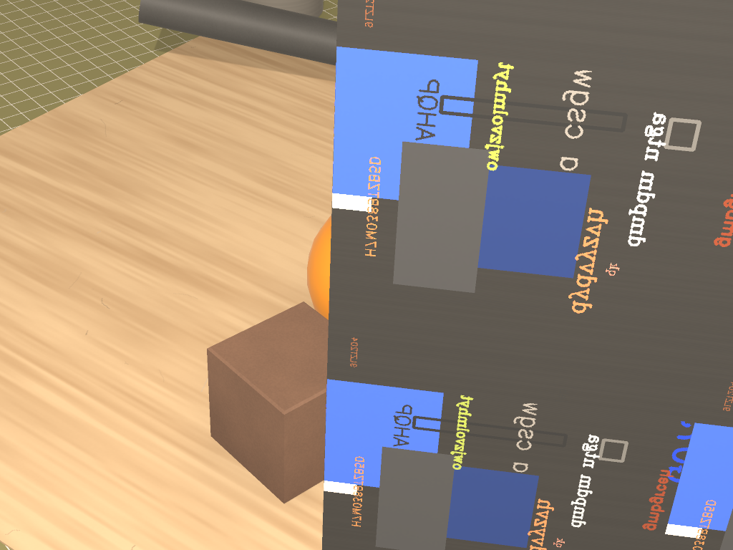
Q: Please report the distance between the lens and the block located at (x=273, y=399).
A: Approximately 41.2 centimeters.
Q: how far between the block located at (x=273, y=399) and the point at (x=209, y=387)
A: Approximately 4.0 centimeters.
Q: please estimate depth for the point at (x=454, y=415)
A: Approximately 27.6 centimeters.
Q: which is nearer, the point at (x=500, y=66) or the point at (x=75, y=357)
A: The point at (x=500, y=66).
